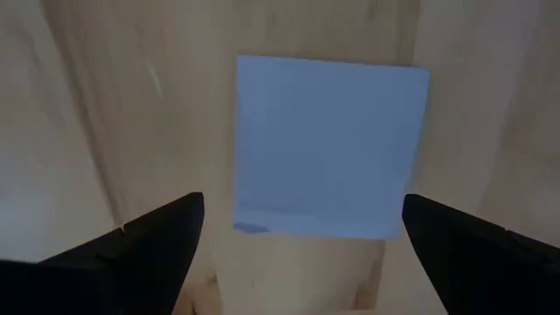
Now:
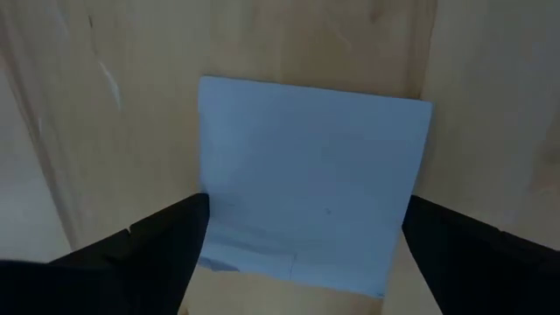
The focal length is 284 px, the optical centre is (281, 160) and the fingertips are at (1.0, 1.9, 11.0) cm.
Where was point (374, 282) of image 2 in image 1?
[384, 229]
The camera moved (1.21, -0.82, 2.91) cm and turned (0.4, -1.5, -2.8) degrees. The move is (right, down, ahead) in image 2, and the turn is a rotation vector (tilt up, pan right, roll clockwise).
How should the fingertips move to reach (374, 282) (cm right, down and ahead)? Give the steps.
Match in image 1: (384, 229)
Lens distortion: small
With the camera's turn undone = (384, 229) rotated by (-0.4, 1.5, 2.8) degrees = (389, 237)
Parallax in y = 237 - 282 = -45 px
Pixels from centre = 237 - 160 = 77 px
Depth = (focal length * move down - pixels from centre * move ahead) / parallax = (284 * (-0.82) - 77 * 2.91) / (-45) = (-232.88 - 224.07) / (-45) = -456.95 / (-45) = 10.2 cm
Right of the camera = (x - centre x) * depth / focal length = (374 - 281) * 10.2 / 284 = 3.3 cm
Down from the camera = (y - centre y) * depth / focal length = (282 - 160) * 10.2 / 284 = 4.4 cm
Offset = (right, down, depth) - fingertips = (3.3, 4.4, 10.2) - (1.0, 1.9, 11.0) = (2.3, 2.5, -0.8) cm
If I closed now, would that point be between the fingertips? no
